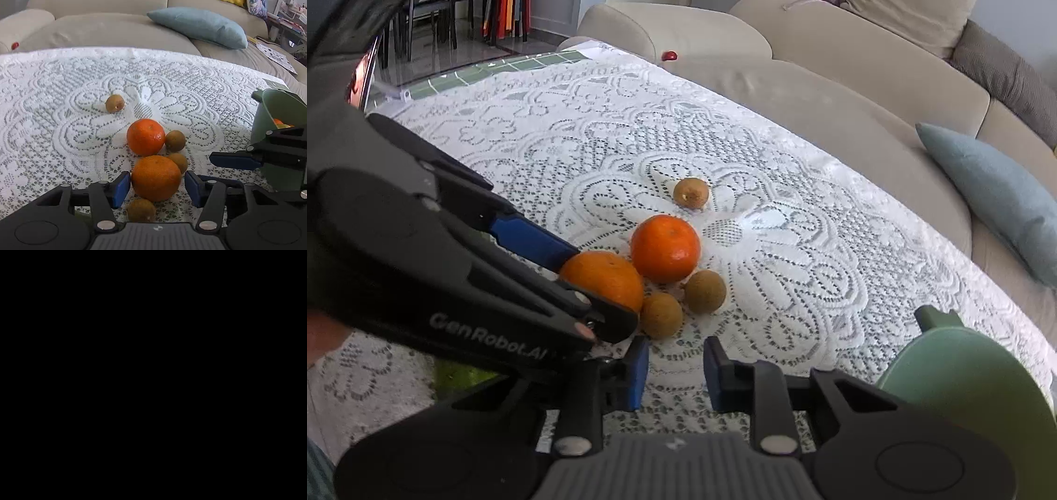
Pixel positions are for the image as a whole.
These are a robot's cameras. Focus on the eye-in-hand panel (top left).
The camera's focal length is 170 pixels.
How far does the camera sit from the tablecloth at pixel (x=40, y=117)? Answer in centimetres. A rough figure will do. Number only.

22

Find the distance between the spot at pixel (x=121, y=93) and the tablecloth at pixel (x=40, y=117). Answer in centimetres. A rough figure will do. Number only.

14

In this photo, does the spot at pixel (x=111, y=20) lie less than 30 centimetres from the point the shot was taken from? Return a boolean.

false

